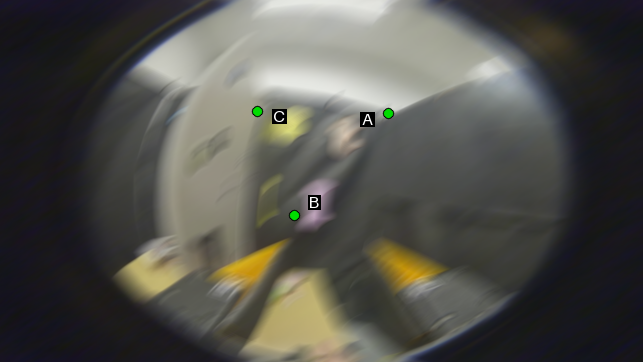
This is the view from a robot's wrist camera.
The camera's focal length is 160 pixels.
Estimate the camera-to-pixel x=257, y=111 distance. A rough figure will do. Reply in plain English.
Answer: Roughly 17 inches from the viewpoint.
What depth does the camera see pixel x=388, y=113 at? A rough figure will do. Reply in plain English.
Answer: Pixel x=388, y=113 sits about 49 inches away.
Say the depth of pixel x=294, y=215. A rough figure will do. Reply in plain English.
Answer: Roughly 44 inches from the viewpoint.
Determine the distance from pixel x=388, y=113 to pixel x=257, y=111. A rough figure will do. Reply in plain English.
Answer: Just about 47 inches.
